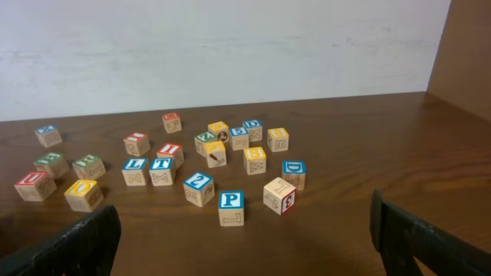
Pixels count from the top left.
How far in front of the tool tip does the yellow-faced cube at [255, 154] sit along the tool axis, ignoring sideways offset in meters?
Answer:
0.264 m
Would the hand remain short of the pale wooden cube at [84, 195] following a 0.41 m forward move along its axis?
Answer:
no
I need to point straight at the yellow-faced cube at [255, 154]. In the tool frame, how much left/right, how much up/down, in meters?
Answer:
right: 0.016 m, down: 0.111 m
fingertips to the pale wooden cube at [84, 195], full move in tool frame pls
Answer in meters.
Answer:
left: 0.202 m, down: 0.127 m, forward: 0.180 m
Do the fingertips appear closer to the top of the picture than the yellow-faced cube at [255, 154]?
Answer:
no
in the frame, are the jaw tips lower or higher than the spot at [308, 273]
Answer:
higher
